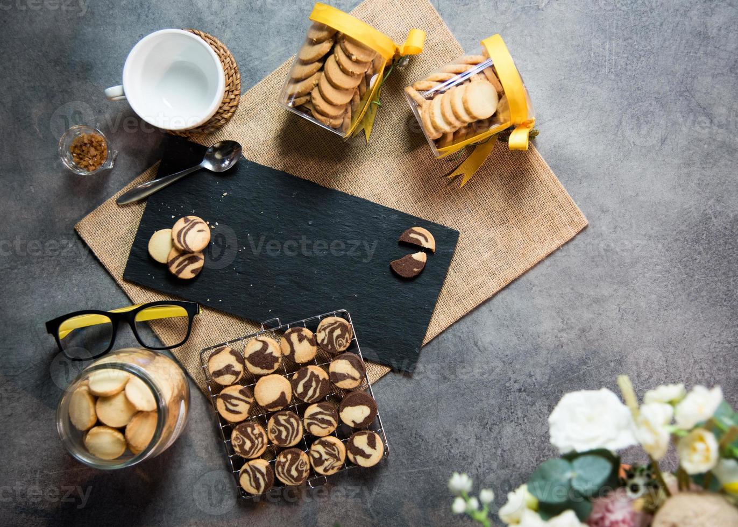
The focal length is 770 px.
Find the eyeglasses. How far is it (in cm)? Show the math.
Location: (104, 327)
Edge pixels: (54, 337), (198, 312)
Span in the image = √((198 - 54)² + (337 - 312)²) = 146 px
True span ≈ 14.2 cm
Depth = focal length × true span / span in the image = 770 × 14.2 / 146 = 74.9 cm
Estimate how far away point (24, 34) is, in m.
0.765
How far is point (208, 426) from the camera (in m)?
0.764
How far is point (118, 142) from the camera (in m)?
0.767
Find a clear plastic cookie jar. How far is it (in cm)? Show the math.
Location: (473, 101)
Edge pixels: (416, 117), (525, 86)
Span in the image = √((525 - 416)² + (117 - 86)²) = 113 px
True span ≈ 10.5 cm
Depth = focal length × true span / span in the image = 770 × 10.5 / 113 = 71.5 cm
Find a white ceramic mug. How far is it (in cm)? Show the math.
Location: (171, 79)
Edge pixels: (107, 88), (224, 85)
Span in the image = √((224 - 107)² + (88 - 85)²) = 117 px
True span ≈ 11.1 cm
Depth = focal length × true span / span in the image = 770 × 11.1 / 117 = 73.1 cm
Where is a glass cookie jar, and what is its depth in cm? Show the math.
Location: (124, 409)
Edge pixels: (63, 443), (183, 374)
Span in the image = √((183 - 63)² + (443 - 374)²) = 138 px
True span ≈ 11.7 cm
Depth = focal length × true span / span in the image = 770 × 11.7 / 138 = 65.3 cm
